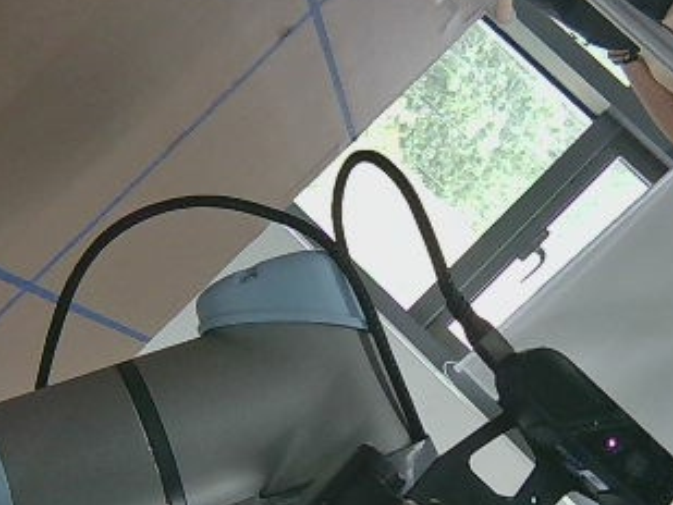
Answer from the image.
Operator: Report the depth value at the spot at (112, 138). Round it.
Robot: 94 cm
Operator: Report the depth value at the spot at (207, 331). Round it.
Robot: 48 cm
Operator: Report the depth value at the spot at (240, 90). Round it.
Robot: 106 cm
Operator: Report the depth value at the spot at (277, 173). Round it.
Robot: 131 cm
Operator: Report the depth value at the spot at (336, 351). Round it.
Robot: 47 cm
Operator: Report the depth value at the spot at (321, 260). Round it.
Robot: 49 cm
